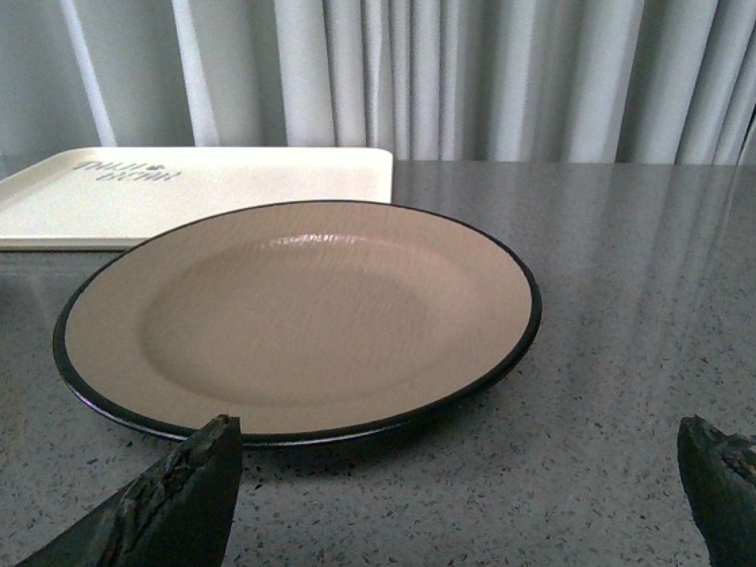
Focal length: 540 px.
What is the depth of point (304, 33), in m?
0.579
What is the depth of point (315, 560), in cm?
18.9
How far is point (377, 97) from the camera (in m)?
0.614
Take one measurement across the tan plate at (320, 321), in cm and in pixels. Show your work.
Real size ≈ 21.0 cm
Edge pixels: (55, 339), (540, 307)
Size in pixels = sqrt((540 - 55)^2 + (339 - 307)^2) = 486 px
